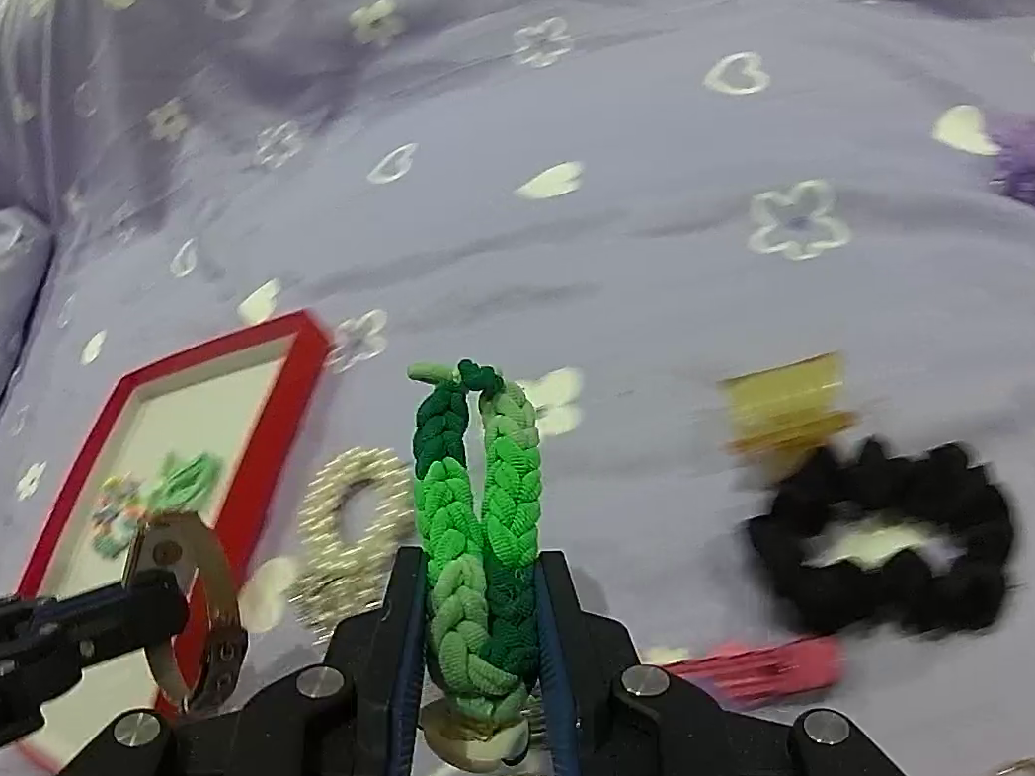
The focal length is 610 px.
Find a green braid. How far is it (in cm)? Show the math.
Pixel: (480, 563)
Edges: (424, 547), (536, 541)
Span in pixels = √((536 - 424)² + (547 - 541)²) = 112 px
Real span ≈ 2.3 cm
Distance from the camera = focal length × real span / span in pixels = 610 × 2.3 / 112 = 12.5 cm
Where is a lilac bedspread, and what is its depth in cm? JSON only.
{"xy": [606, 73], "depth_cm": 35.1}
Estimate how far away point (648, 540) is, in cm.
19.1
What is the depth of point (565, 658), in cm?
8.5
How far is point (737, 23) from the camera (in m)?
0.315
